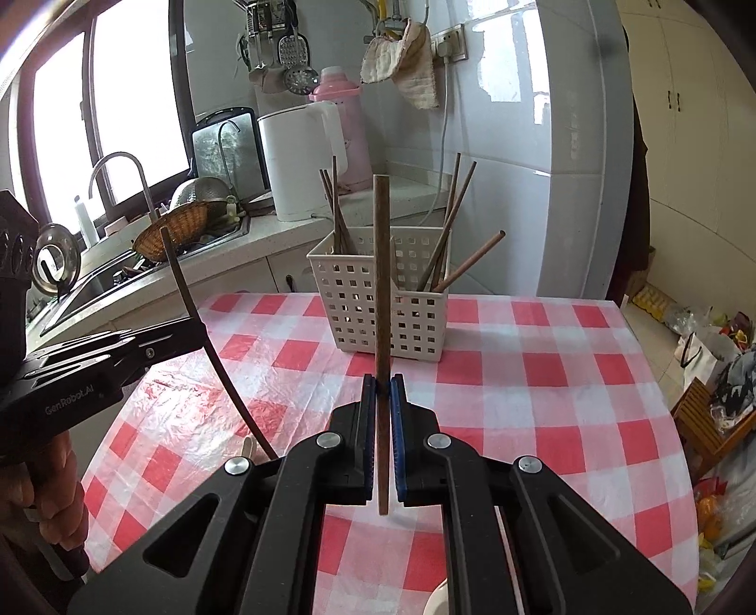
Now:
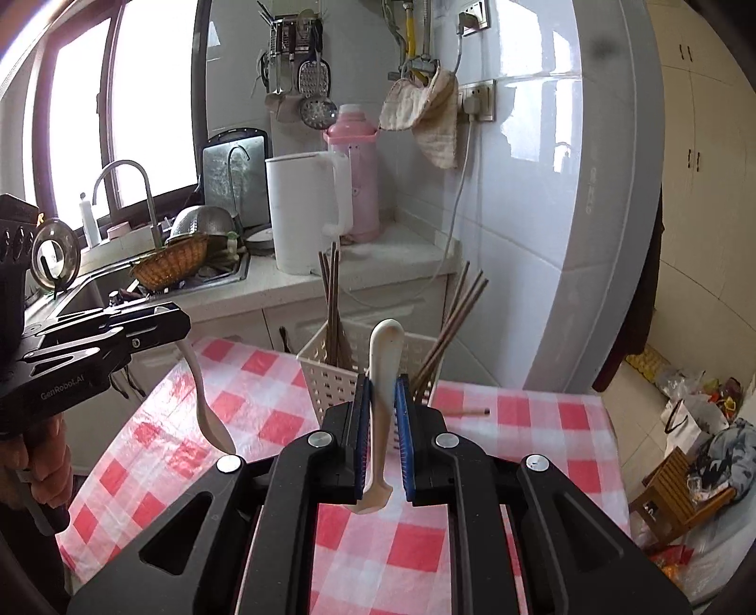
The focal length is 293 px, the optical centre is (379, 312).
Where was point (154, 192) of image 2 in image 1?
[148, 181]
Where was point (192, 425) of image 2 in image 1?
[203, 371]
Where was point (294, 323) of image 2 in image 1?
[300, 270]
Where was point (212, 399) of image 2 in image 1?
[223, 345]
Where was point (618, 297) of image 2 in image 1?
[612, 208]
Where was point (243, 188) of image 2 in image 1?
[236, 163]
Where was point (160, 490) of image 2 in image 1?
[172, 440]
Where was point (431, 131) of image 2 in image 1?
[410, 77]
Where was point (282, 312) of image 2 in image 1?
[287, 258]
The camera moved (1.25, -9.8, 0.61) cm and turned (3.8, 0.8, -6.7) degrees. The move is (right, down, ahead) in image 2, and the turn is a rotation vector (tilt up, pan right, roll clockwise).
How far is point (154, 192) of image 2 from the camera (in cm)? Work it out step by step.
In image 1: (148, 181)
Lens distortion: too large to triangulate
Estimated depth ≈ 87.7 cm
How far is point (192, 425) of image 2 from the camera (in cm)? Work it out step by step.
In image 1: (203, 371)
Lens distortion: too large to triangulate
Estimated depth ≈ 37.2 cm
